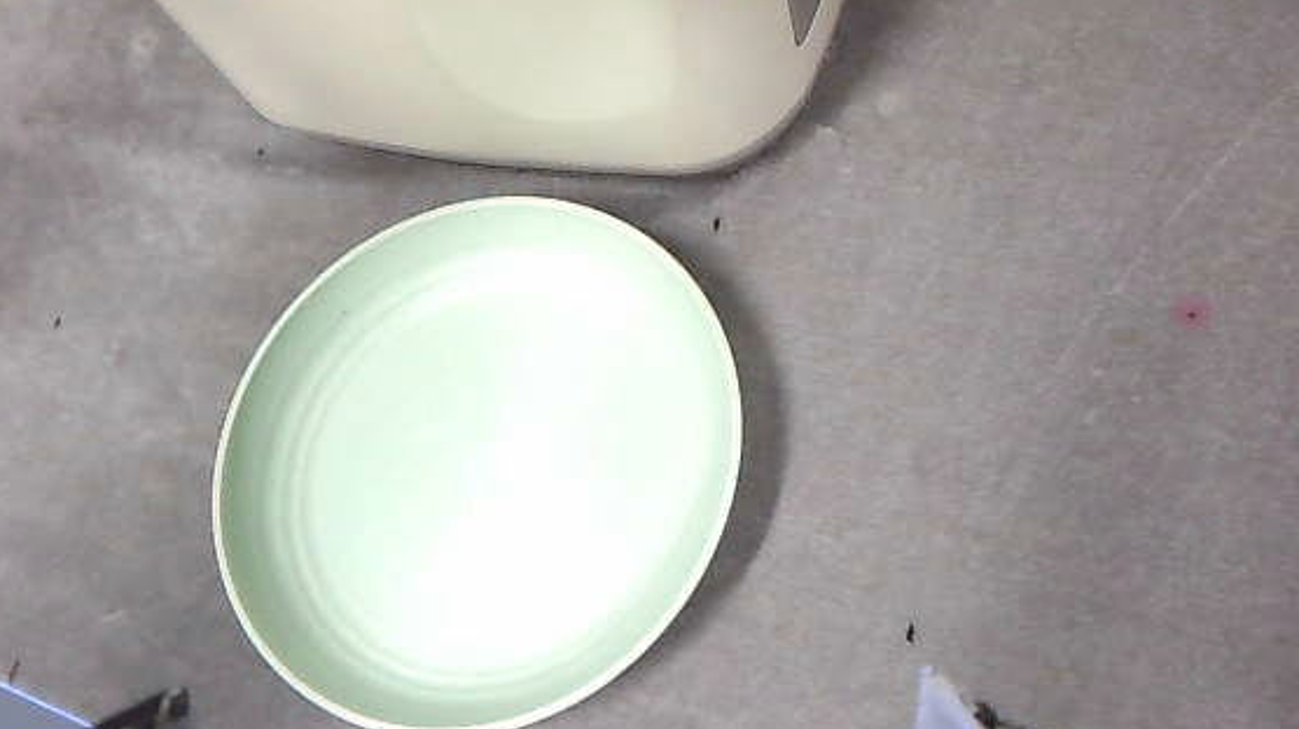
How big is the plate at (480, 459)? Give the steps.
Actual size: about 19.8 cm
Opposite edges: (318, 707), (636, 229)
Apparent size = sqrt((636 - 318)^2 + (707 - 229)^2) = 574 px
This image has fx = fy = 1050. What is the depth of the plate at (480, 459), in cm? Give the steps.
Depth = focal length * actual size / apparent size = 1050 * 19.8 / 574 = 36.2 cm
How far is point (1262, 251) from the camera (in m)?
0.329
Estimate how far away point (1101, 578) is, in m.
0.316
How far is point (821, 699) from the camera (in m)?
0.331
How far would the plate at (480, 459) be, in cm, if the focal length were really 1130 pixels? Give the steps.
Depth = focal length * actual size / apparent size = 1130 * 19.8 / 574 = 39.0 cm
